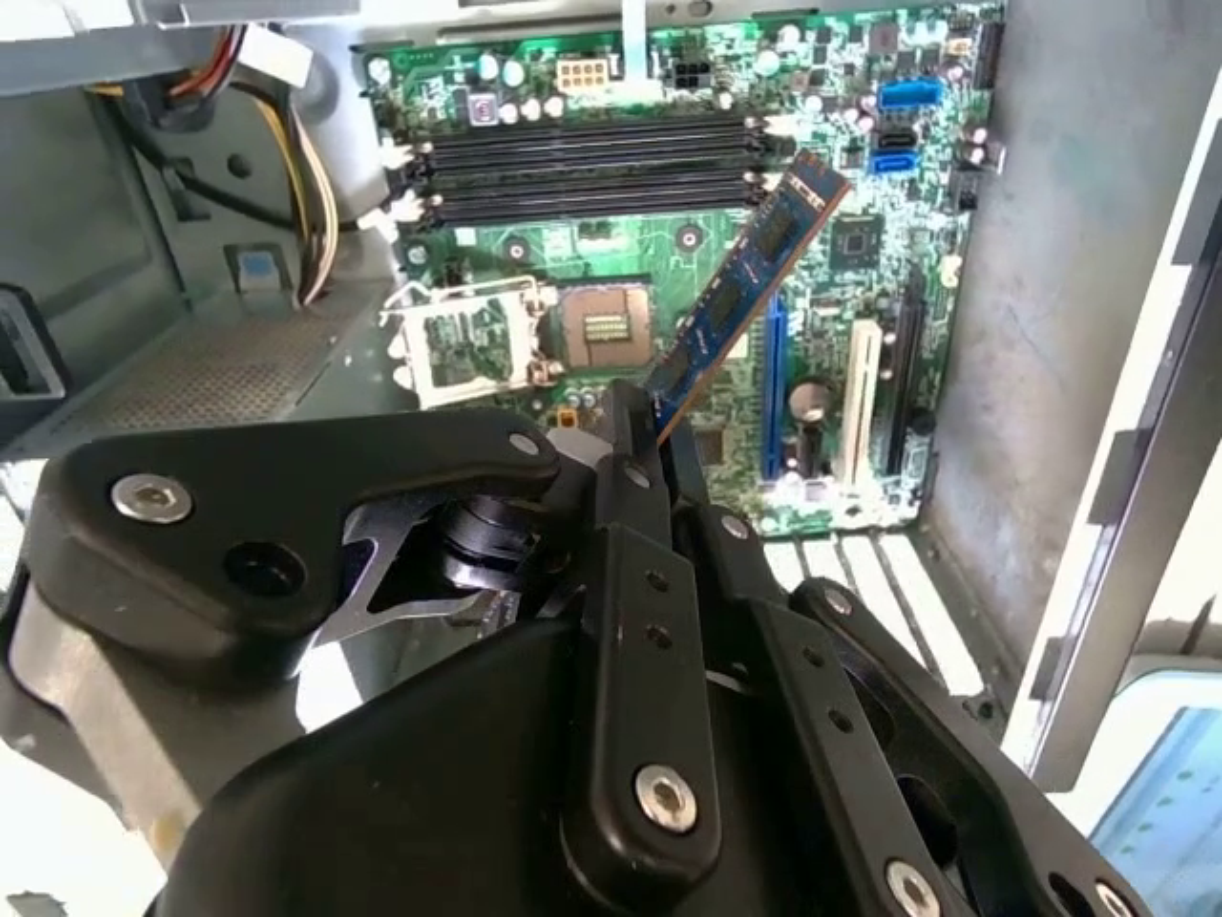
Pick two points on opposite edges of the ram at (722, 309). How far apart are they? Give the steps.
True span ≈ 5.4 cm
Opposite edges: (655, 401), (828, 165)
Span in the image = √((828 − 655)² + (401 − 165)²) = 293 px
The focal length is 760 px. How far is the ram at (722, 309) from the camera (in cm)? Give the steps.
Depth = focal length × true span ÷ span in the image = 760 × 5.4 ÷ 293 = 14.0 cm
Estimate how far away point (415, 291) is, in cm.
32.5
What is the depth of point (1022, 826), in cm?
8.2
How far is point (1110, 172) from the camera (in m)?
0.233
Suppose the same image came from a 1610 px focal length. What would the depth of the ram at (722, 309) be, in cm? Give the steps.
Depth = focal length × true span ÷ span in the image = 1610 × 5.4 ÷ 293 = 29.7 cm
